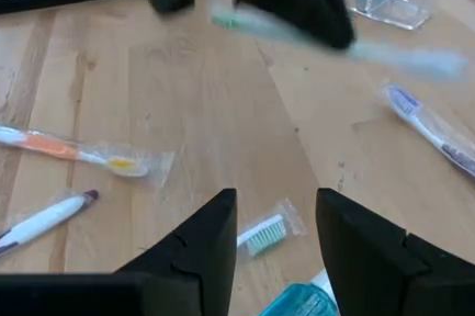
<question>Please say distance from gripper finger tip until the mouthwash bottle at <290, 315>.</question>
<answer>113 millimetres</answer>
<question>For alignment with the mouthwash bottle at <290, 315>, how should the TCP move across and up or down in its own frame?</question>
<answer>15 millimetres right / 100 millimetres down</answer>
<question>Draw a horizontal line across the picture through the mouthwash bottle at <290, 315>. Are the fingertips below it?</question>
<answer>no</answer>
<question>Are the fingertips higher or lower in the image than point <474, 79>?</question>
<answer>lower</answer>
